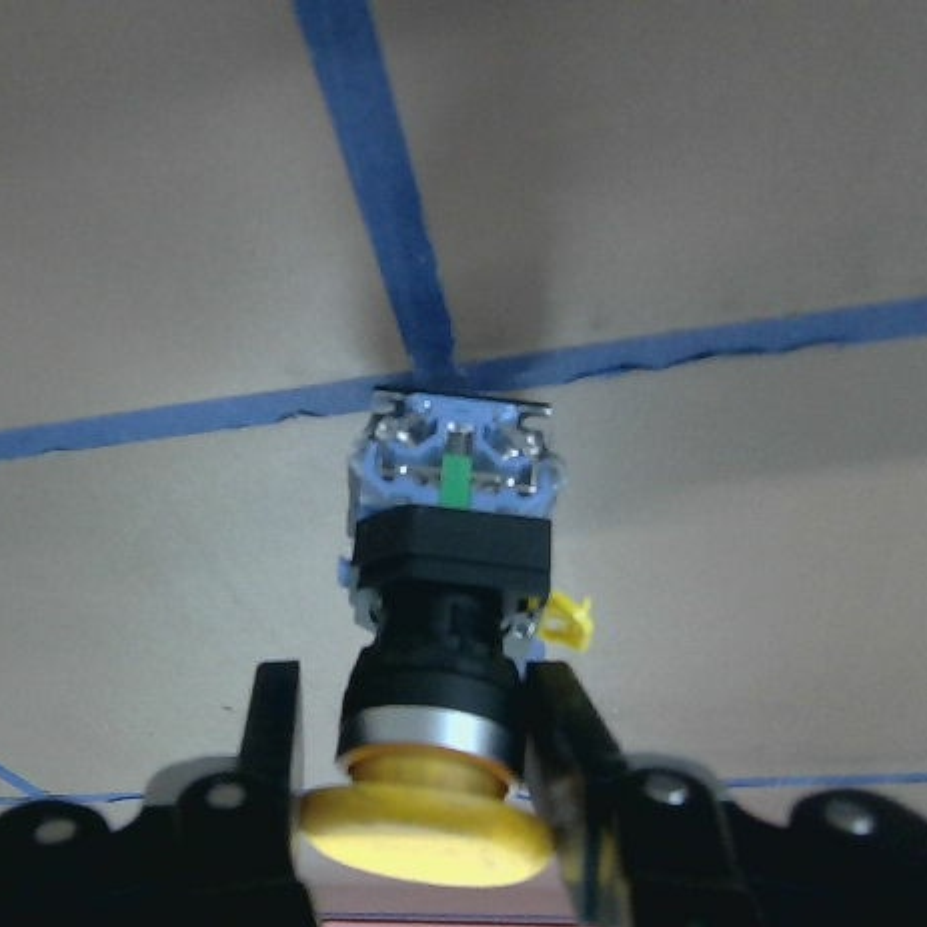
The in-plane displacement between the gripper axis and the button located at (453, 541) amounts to 0.005m right and 0.030m up.
